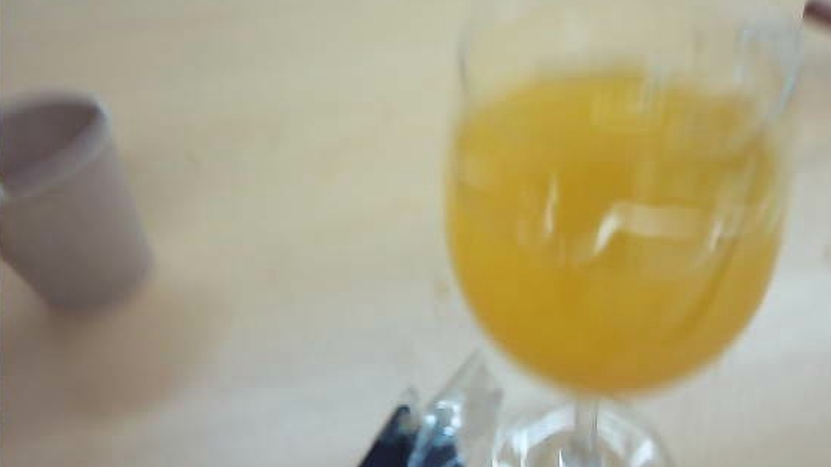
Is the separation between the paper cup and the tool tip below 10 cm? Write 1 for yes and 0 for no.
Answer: 0
